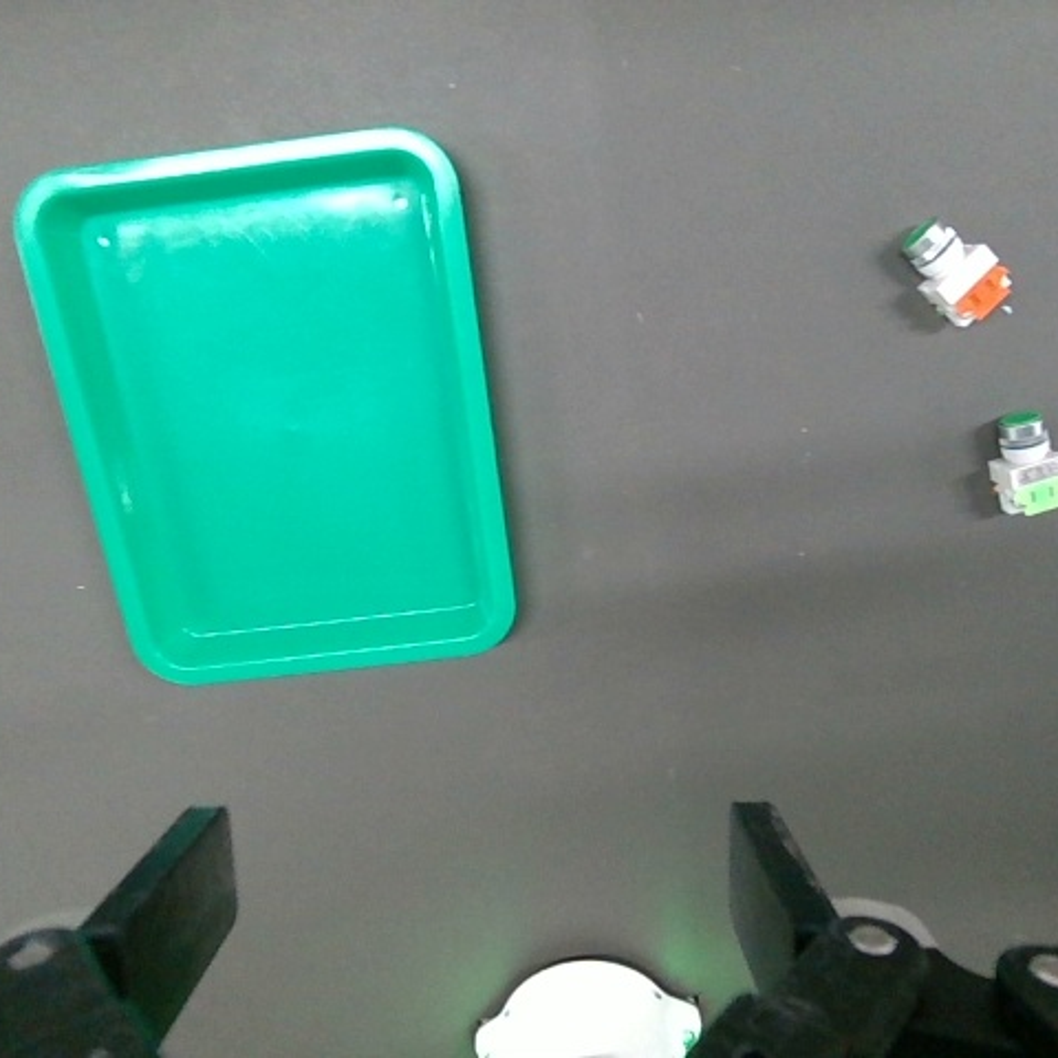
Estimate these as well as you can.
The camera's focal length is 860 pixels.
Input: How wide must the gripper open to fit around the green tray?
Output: about 0.257 metres
